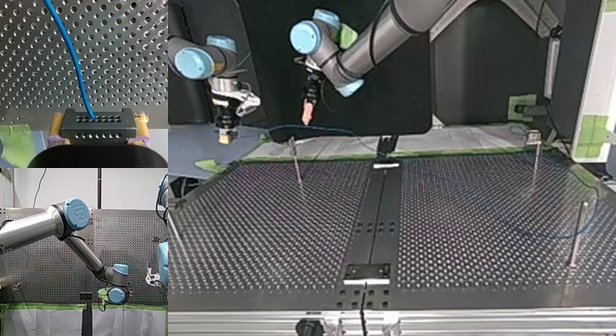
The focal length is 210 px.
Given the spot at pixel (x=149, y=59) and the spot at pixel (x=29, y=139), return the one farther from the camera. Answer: The spot at pixel (x=29, y=139).
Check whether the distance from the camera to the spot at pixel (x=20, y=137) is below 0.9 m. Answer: Yes.
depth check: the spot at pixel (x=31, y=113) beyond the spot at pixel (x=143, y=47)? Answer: Yes.
